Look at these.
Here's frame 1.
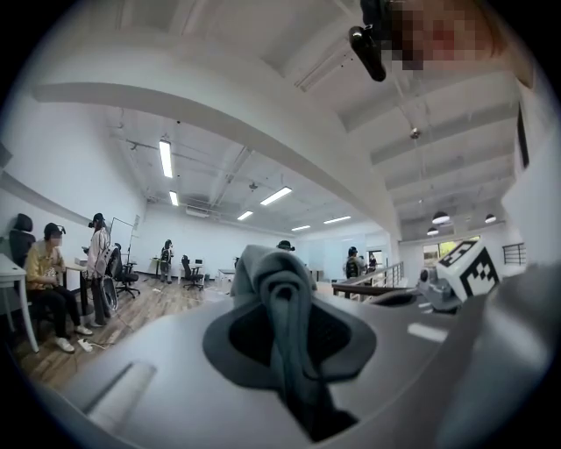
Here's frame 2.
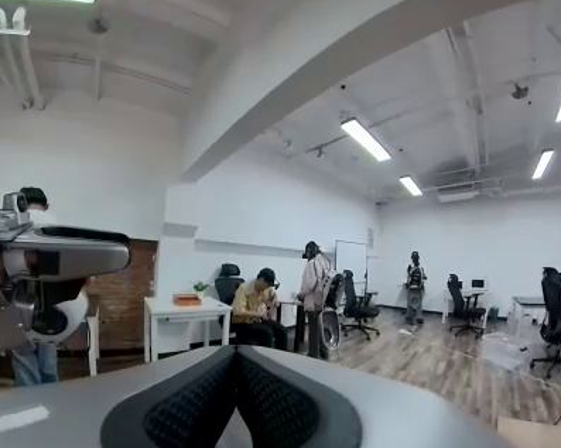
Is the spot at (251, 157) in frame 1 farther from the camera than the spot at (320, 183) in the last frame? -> no
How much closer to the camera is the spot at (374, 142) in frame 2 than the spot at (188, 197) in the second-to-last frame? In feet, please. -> 6.5
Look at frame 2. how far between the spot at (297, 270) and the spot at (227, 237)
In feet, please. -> 5.4
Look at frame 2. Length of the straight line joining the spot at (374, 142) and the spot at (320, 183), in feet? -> 5.9
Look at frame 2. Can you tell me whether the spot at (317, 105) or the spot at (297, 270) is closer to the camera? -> spot at (317, 105)
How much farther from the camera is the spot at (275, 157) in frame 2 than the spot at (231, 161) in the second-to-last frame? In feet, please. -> 2.4
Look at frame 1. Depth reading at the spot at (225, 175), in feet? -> 11.9
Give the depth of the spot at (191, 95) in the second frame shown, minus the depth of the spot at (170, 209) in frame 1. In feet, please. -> -7.4
